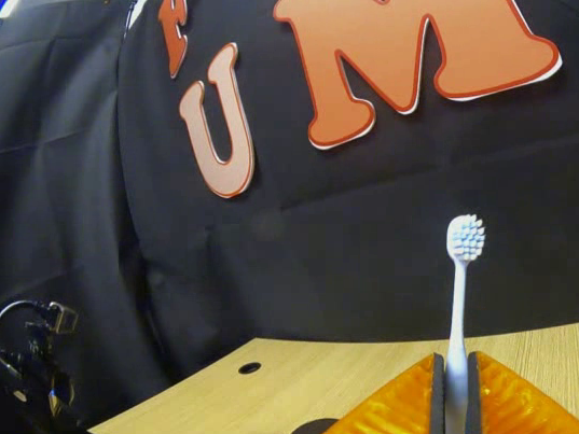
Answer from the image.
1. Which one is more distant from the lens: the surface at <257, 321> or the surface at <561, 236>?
The surface at <257, 321>.
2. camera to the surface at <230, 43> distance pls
58.7 centimeters.
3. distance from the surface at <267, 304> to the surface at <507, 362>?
51.2 centimeters.
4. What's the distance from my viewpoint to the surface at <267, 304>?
75.5 centimeters.
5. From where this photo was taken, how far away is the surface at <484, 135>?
34.0 centimeters.
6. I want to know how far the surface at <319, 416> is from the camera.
40.9 centimeters.
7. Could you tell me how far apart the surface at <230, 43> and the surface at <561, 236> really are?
66.4 centimeters.
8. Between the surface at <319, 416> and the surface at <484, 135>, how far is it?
46.9 centimeters.
